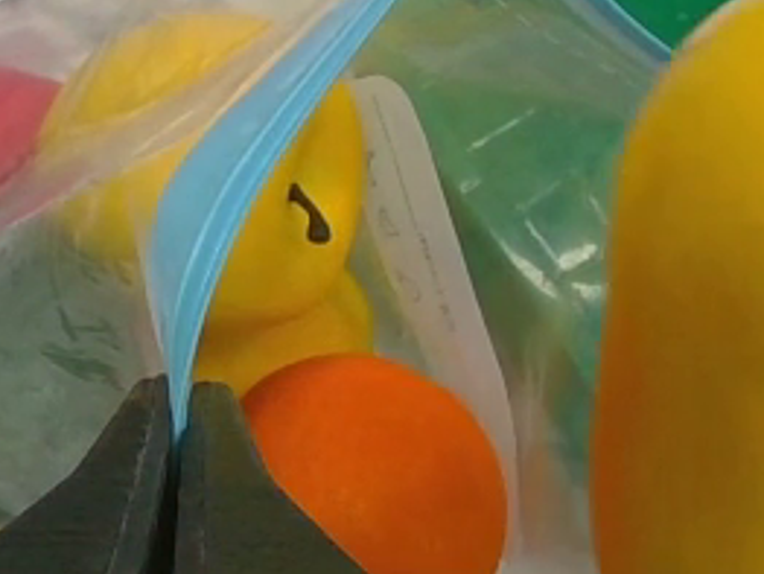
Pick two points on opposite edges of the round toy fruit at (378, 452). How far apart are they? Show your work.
Actual size ≈ 6.6 cm
Opposite edges: (291, 365), (495, 569)
Size in the image = √((495 − 291)² + (569 − 365)²) = 288 px
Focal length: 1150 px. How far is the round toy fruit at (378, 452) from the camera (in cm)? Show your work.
Depth = focal length × actual size / size in the image = 1150 × 6.6 / 288 = 26.4 cm
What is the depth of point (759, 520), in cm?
10.1
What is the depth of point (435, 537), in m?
0.257
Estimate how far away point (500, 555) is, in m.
0.262
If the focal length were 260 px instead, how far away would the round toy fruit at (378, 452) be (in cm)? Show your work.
Depth = focal length × actual size / size in the image = 260 × 6.6 / 288 = 6.0 cm
